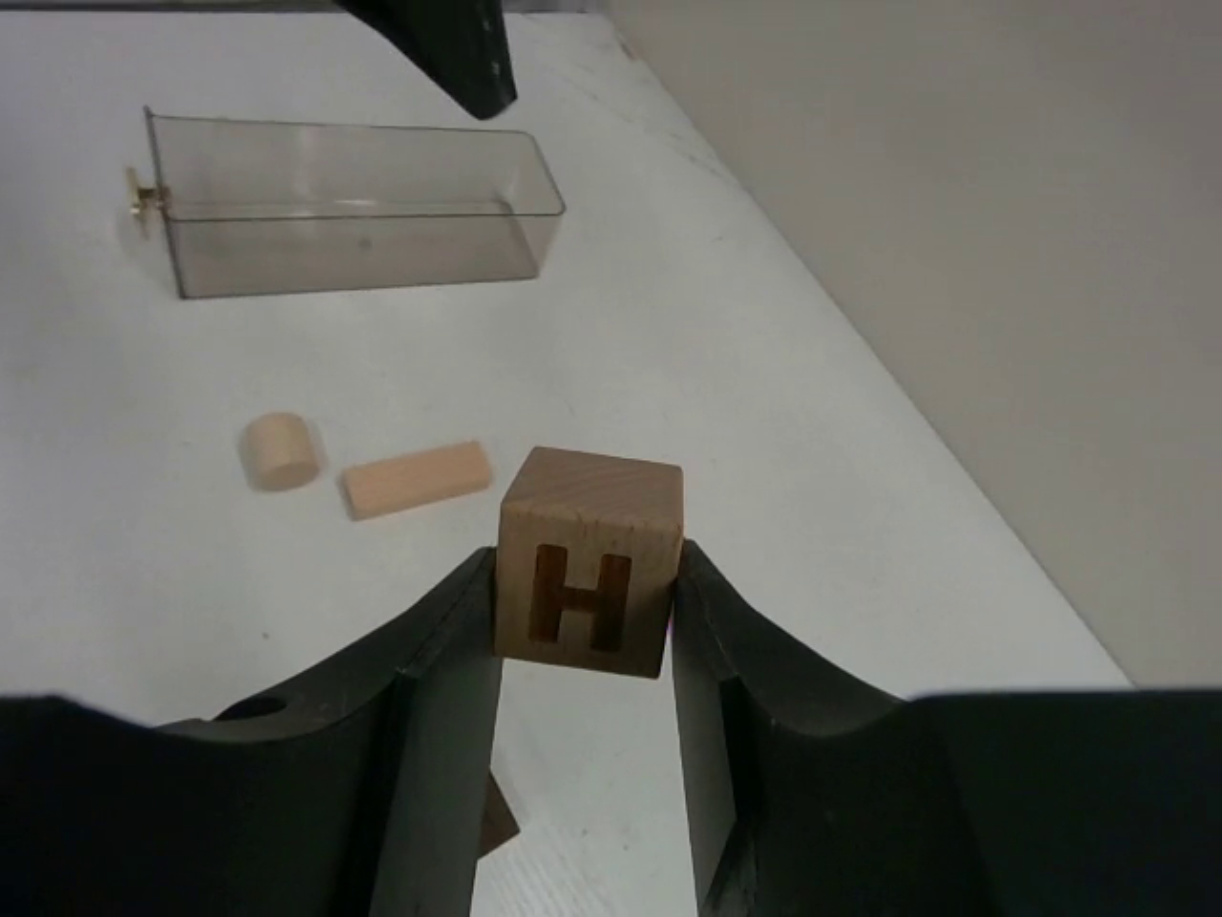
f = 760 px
If the pale cylinder at 281,457 and the tan cube at 592,524 swapped places, would the pale cylinder at 281,457 look bigger to the camera afterward? yes
With two side-by-side cameras at this spot, which would have the smaller pixel offset between views: the tan cube at 592,524 or the pale cylinder at 281,457? the pale cylinder
Should the operator aim the camera further left or right to frame the pale cylinder at 281,457 in the middle? left
If the pale cylinder at 281,457 and the tan cube at 592,524 swapped places, which one would move rightward in the picture, the tan cube at 592,524 or the pale cylinder at 281,457? the pale cylinder
